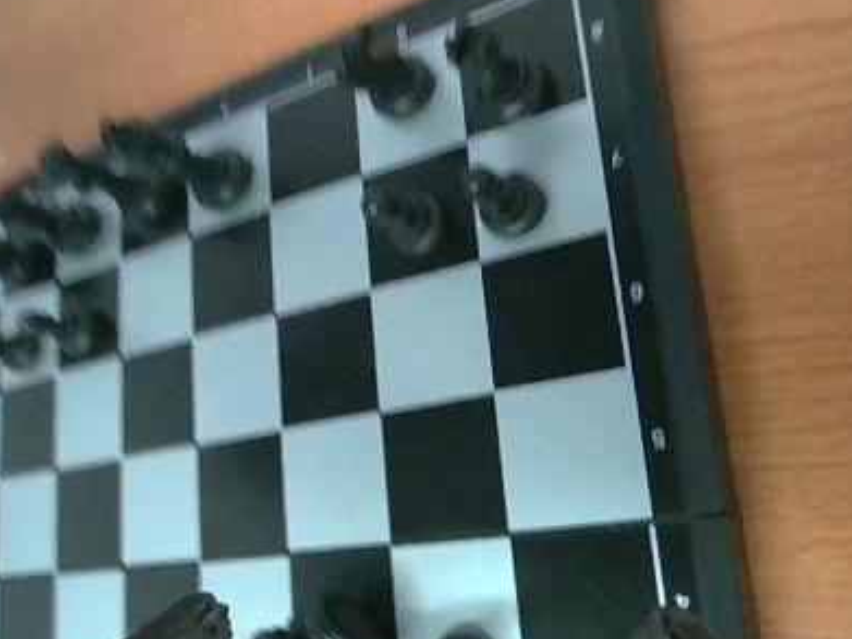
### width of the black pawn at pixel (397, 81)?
0.014 meters

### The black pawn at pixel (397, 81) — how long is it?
0.025 meters

